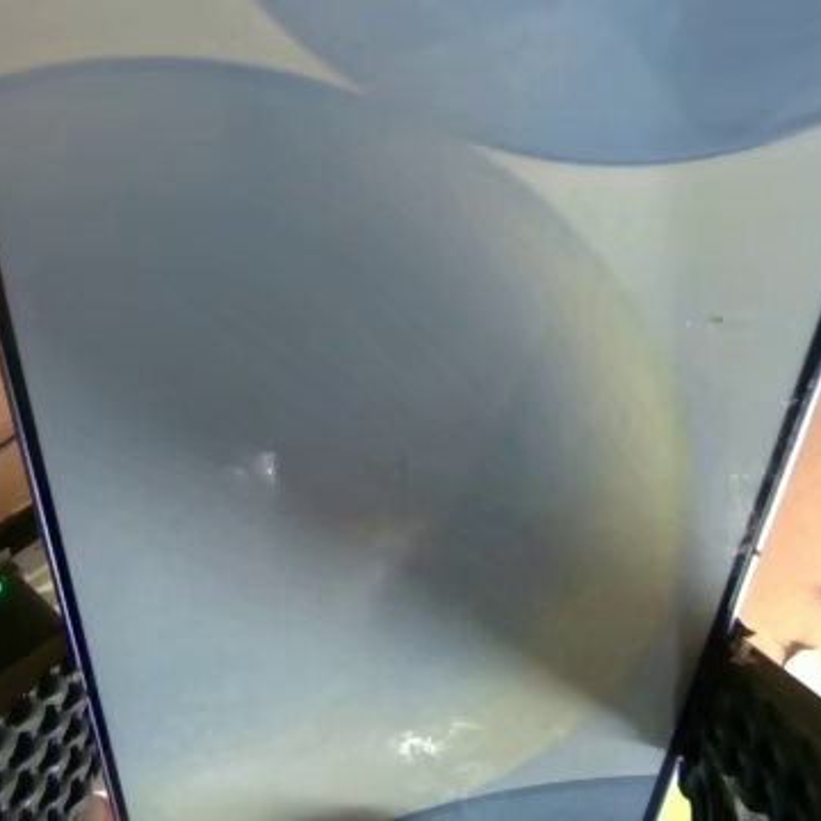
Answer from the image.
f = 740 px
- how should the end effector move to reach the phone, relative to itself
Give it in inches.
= 0.2 to the right, 2.2 up, 0.2 back
